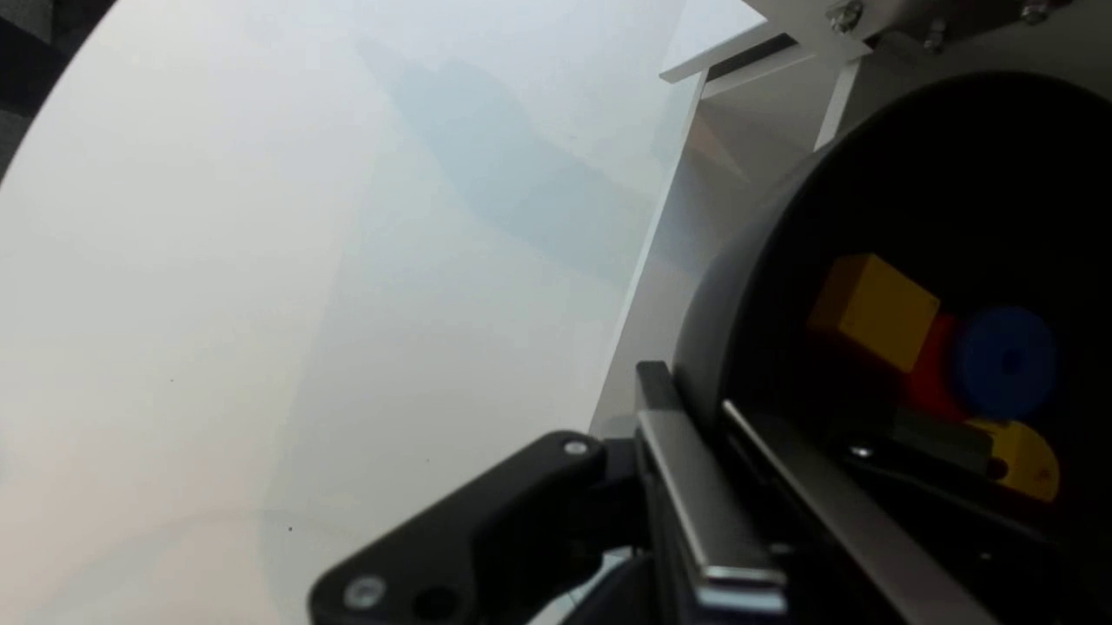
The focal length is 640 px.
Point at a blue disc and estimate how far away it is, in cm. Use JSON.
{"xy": [1002, 352], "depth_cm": 19.6}
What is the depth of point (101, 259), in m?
0.315
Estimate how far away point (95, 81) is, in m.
0.304
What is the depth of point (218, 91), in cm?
32.0
